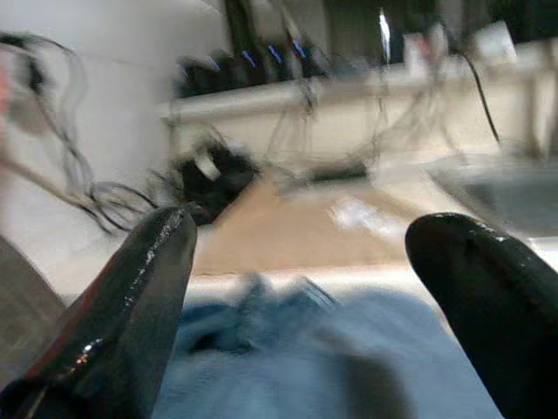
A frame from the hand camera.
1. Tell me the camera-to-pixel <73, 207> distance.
53.1 cm.
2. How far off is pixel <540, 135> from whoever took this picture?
Roughly 77.5 cm.
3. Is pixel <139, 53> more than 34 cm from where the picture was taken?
yes
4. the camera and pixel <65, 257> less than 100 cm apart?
yes
